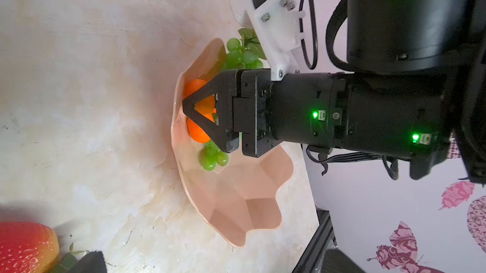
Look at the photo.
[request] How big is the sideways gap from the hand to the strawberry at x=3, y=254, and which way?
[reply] left 5.3 in
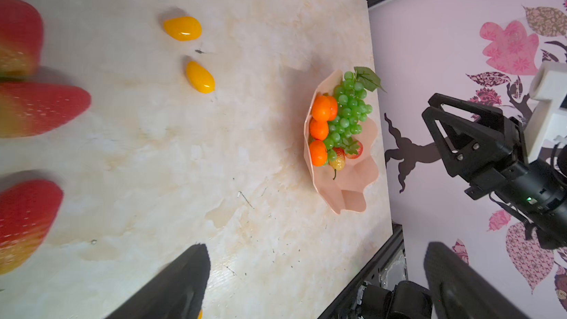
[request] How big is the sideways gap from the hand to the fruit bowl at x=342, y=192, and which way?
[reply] right 2.3 in
